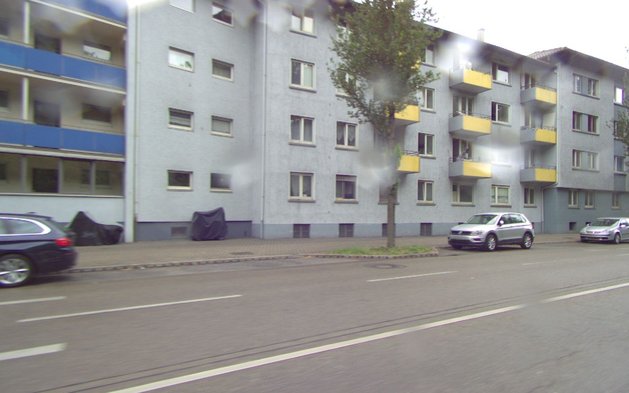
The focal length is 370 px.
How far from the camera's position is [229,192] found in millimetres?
18309

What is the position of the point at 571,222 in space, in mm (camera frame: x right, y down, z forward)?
(19303, 1900, 28136)

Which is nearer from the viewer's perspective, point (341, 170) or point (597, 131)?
point (341, 170)

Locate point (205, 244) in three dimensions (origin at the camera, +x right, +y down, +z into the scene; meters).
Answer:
(-4.13, 1.76, 14.09)

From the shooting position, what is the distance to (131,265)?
33.8 feet

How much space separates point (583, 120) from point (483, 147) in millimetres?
10263

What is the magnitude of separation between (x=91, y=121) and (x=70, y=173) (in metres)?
2.27

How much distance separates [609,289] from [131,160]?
15.9 metres

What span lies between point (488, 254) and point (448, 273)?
5060mm

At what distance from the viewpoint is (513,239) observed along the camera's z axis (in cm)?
1666

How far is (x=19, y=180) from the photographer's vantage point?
13.2 metres

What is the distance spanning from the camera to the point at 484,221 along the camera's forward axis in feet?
52.1

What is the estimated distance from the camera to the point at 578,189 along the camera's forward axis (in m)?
28.4

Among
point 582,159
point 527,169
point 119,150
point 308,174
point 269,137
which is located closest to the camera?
point 119,150

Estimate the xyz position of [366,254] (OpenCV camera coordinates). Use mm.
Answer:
(1756, 1918, 12733)

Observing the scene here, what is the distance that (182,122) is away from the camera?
1722cm

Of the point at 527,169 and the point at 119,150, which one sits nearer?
the point at 119,150

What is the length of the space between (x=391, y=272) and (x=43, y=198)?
1276 cm

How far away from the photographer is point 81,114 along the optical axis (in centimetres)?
1584

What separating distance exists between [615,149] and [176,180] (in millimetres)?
33730

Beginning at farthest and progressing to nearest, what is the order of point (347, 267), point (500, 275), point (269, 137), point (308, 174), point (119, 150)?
point (308, 174) > point (269, 137) > point (119, 150) > point (347, 267) > point (500, 275)

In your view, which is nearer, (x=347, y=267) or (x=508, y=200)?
(x=347, y=267)

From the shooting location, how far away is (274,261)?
1121cm
